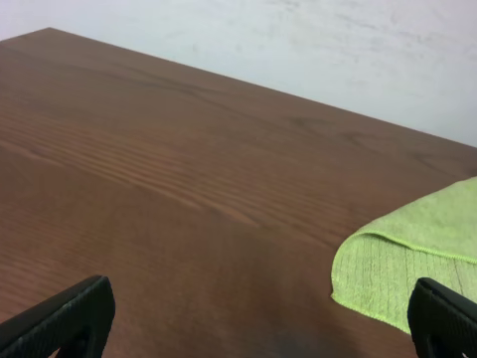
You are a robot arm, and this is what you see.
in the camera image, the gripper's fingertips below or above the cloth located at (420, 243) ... below
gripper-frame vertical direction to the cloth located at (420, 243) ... down
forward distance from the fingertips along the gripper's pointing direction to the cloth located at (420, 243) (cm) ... 21.3
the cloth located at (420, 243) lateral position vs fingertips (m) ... 0.176 to the right
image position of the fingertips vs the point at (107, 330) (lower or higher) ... higher
